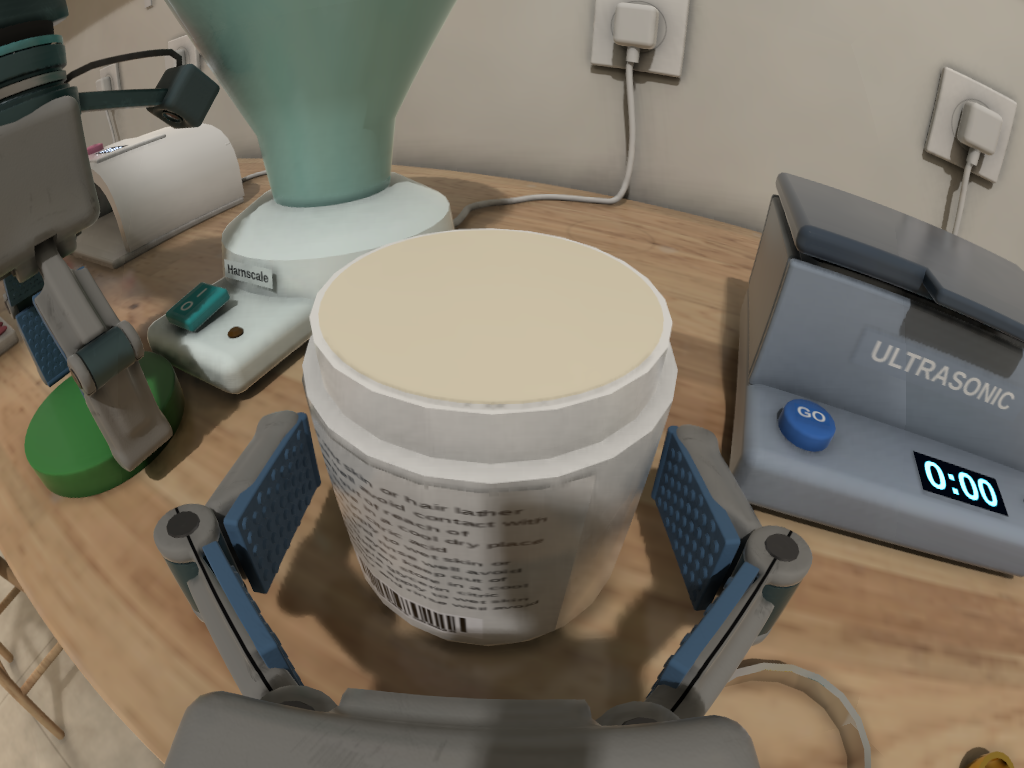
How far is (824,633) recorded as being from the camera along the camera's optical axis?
0.129m

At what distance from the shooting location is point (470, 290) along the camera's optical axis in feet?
0.359

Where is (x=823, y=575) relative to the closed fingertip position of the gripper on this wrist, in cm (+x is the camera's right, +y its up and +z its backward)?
(11.9, -4.9, -1.2)

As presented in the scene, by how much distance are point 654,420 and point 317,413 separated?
0.067m

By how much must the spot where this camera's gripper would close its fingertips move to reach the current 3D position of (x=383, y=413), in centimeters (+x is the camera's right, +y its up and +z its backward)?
(-1.5, 1.4, 5.1)

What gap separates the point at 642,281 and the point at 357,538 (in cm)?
9.4

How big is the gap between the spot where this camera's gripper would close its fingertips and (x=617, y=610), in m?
0.064

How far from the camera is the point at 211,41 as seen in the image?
0.527 ft

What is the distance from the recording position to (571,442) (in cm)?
8.7

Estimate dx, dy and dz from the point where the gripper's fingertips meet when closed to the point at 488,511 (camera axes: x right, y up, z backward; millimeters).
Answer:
(3, -3, 48)

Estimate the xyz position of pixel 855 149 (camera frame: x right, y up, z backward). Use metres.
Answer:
(0.307, 0.210, -0.341)

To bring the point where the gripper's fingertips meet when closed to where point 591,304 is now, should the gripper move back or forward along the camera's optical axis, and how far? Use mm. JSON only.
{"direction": "back", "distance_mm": 28}

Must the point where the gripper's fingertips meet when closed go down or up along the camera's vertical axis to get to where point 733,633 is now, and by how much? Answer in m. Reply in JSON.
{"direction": "down", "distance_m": 0.024}

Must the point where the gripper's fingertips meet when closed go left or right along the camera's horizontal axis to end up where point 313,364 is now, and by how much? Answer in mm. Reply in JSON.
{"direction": "left", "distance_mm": 37}

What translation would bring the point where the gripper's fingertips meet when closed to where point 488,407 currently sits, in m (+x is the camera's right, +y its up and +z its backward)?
(0.003, 0.016, 0.055)

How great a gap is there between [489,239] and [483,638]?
0.109 metres

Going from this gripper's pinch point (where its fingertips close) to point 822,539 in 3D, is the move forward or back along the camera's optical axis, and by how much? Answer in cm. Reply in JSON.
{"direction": "forward", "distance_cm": 2.5}

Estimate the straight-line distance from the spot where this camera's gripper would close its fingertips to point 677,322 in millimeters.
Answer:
184

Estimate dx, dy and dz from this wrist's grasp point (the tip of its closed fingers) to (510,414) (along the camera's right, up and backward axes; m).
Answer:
(0.007, 0.015, 0.056)

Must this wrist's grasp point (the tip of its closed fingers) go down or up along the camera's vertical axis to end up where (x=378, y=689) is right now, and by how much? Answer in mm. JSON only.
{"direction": "down", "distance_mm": 65}
